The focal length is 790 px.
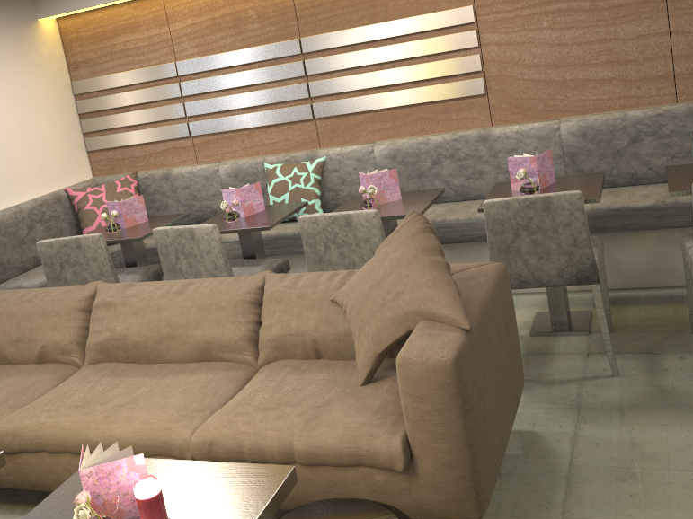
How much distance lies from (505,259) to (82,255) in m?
2.09

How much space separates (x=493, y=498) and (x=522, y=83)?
2.56m

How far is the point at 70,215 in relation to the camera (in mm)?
5106

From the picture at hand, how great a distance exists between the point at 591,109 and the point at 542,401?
190 centimetres

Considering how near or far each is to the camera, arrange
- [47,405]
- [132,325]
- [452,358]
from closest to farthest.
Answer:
[452,358], [47,405], [132,325]

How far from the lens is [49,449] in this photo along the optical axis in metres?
2.72

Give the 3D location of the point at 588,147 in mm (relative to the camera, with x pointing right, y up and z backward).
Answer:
(1277, 594, -4229)

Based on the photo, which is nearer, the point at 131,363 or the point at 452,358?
the point at 452,358

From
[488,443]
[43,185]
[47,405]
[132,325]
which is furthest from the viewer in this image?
[43,185]

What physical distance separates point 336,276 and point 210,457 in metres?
0.78

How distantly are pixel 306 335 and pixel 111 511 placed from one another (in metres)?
0.96

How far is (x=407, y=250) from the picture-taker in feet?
8.11

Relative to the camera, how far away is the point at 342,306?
2698 mm

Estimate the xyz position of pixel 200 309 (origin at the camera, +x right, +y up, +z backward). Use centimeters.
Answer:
(-55, -19, -298)

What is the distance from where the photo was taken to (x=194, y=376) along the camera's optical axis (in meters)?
2.87

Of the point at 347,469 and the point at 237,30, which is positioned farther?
the point at 237,30

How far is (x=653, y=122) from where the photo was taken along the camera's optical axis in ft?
13.4

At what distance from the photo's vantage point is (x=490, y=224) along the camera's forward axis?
3168 mm

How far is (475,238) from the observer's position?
418 cm

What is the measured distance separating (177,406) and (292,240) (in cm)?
200

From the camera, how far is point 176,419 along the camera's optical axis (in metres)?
2.58

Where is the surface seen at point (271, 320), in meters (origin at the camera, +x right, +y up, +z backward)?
(-0.27, -0.21, -2.86)

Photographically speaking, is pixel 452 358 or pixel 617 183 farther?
pixel 617 183
